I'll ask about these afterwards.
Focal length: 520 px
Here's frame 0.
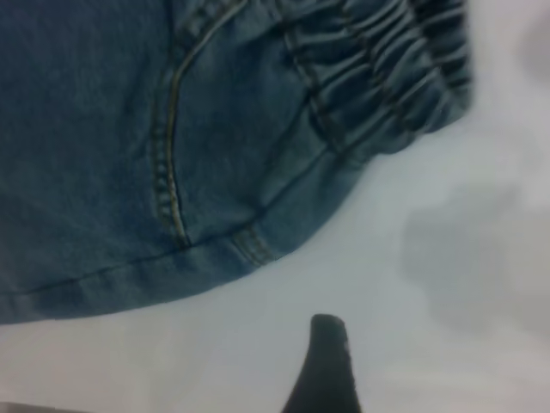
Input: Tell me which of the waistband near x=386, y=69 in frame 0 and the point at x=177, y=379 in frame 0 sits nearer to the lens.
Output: The waistband near x=386, y=69 in frame 0
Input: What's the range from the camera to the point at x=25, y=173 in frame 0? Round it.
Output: About 25 centimeters
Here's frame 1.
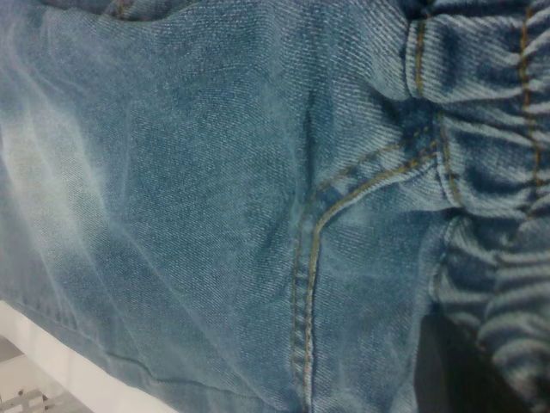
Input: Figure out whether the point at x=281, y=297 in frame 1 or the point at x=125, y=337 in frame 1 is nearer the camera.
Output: The point at x=281, y=297 in frame 1
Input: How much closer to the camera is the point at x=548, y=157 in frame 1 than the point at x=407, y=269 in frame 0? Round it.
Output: 10 centimeters
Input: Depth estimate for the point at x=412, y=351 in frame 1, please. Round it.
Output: About 15 centimeters
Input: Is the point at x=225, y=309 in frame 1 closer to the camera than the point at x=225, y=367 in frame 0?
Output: Yes
